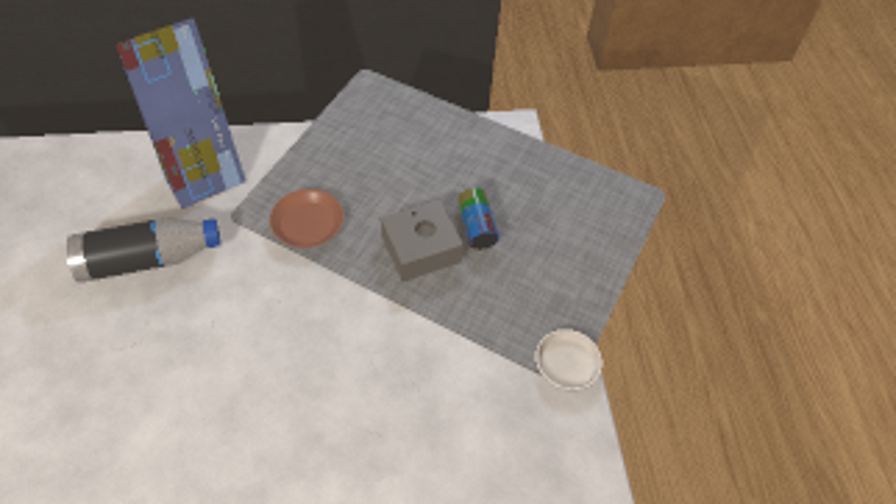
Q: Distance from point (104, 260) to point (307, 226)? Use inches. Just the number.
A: 8.2
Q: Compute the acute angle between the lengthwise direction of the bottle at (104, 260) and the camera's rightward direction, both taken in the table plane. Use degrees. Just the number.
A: 15
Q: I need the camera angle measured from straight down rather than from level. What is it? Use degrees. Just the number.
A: 34
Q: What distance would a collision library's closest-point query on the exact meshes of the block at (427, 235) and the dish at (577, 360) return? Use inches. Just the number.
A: 4.8
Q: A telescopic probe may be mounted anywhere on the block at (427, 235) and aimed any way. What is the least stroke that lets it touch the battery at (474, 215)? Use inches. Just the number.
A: 0.5
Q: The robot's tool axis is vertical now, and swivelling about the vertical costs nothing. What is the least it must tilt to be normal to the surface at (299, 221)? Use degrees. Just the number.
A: 2
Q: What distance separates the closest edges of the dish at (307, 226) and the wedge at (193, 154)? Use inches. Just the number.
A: 2.3
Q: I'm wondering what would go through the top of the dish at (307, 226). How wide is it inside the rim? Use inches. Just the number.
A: 3.1
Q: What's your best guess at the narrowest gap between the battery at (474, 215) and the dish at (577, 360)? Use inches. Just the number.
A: 4.7
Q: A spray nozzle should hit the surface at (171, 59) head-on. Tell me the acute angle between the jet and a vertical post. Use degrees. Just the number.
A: 76
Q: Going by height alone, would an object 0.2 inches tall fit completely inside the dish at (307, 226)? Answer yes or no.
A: yes
